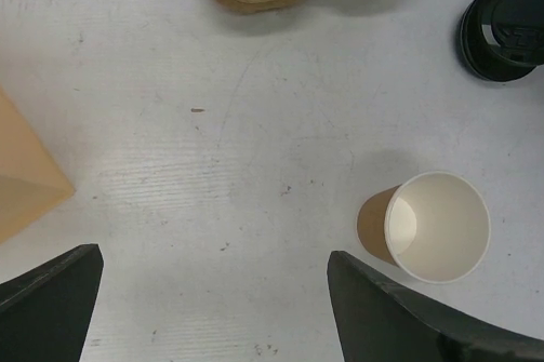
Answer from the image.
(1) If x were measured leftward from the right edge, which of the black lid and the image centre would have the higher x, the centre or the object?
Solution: the centre
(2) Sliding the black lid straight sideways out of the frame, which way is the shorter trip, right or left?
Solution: right
